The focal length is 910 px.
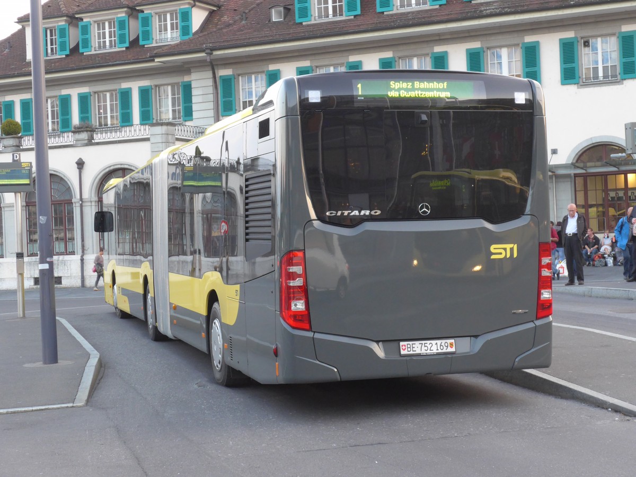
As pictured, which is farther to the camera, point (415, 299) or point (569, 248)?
point (569, 248)

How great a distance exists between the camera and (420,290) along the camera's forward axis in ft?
24.2

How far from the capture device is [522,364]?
7.64 meters

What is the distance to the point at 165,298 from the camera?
12.7m

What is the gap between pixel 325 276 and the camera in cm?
722

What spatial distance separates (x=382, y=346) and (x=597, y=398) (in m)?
1.87

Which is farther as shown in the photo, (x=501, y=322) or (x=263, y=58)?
(x=263, y=58)

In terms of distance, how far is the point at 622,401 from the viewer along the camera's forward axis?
24.2 feet

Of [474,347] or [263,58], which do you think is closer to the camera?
[474,347]

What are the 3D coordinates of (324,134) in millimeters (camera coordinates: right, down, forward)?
(53, -835, 7266)

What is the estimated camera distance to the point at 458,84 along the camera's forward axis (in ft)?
24.7

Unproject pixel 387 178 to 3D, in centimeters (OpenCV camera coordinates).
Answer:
(56, -48, 730)

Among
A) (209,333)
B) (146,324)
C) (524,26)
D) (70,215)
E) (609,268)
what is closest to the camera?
(209,333)

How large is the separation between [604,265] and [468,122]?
22135 mm

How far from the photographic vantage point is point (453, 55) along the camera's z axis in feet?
108

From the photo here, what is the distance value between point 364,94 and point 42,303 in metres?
5.52

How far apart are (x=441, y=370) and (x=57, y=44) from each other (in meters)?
40.0

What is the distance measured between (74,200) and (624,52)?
23.2 m

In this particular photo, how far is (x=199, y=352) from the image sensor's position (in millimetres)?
12969

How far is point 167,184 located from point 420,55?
896 inches

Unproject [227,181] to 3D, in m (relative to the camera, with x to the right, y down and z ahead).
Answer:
(-0.89, -0.56, 8.93)

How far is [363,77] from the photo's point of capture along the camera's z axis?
737 centimetres

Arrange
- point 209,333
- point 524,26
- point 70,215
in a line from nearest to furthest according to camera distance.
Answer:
point 209,333, point 524,26, point 70,215
